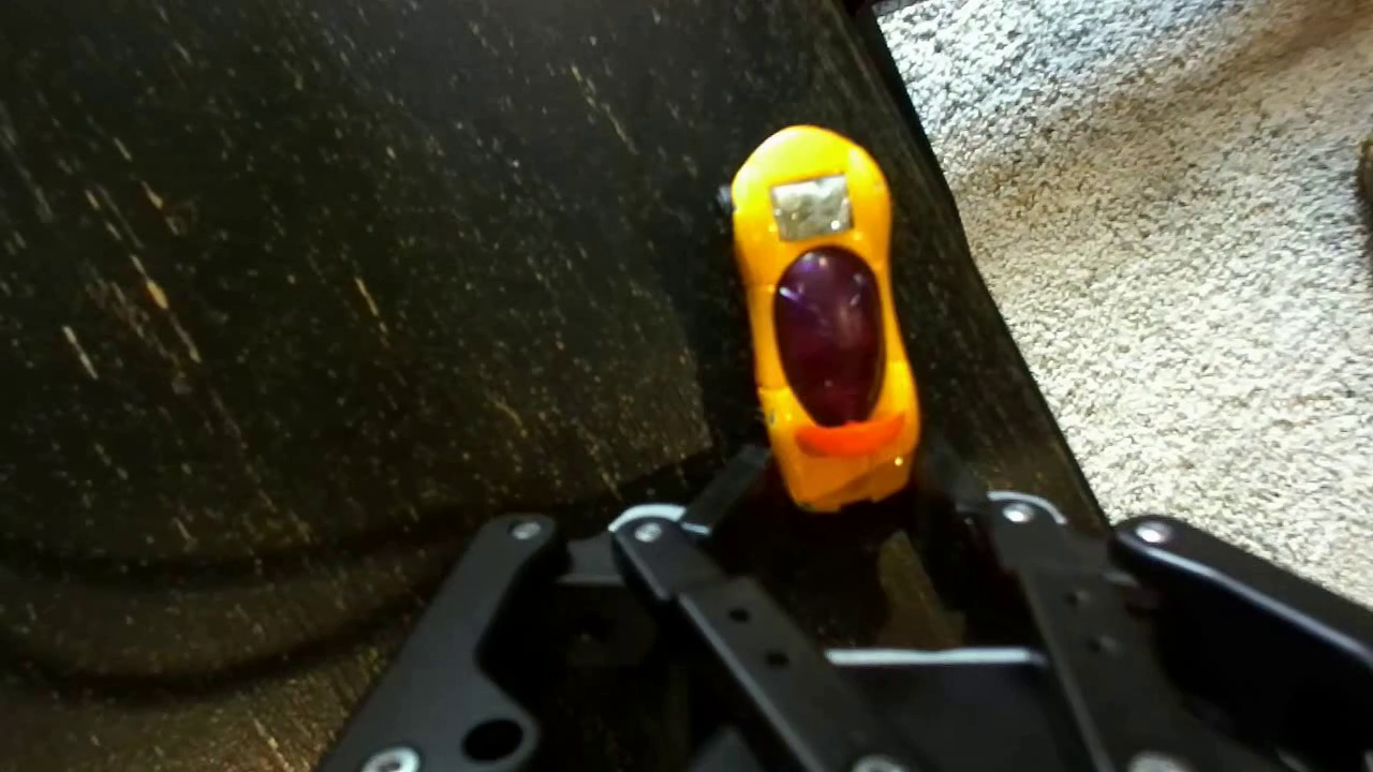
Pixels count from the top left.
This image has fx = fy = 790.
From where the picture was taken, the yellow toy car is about 140 mm away.
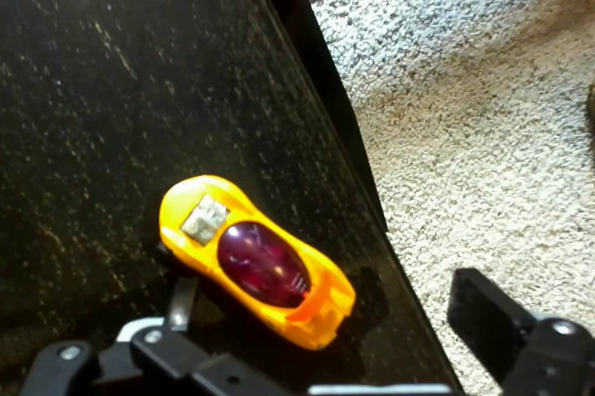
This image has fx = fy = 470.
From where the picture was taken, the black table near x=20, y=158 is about 152 mm away.
